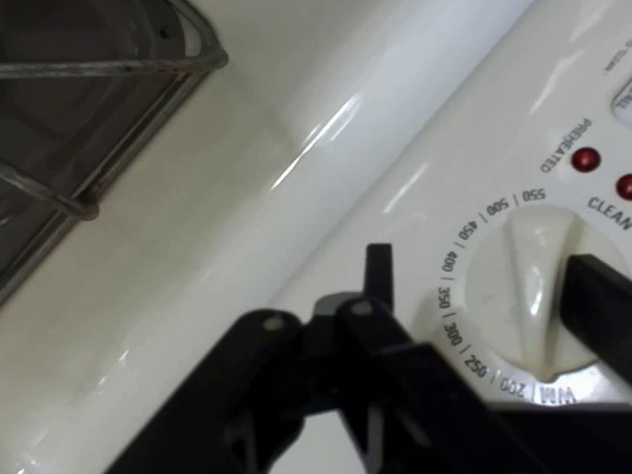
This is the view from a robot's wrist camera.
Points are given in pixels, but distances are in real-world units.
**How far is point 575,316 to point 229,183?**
228 millimetres

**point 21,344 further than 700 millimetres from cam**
no

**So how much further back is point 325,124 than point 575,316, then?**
180 millimetres

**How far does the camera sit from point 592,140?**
184 millimetres

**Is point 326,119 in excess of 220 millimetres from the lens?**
yes

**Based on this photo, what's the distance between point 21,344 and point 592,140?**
313 millimetres

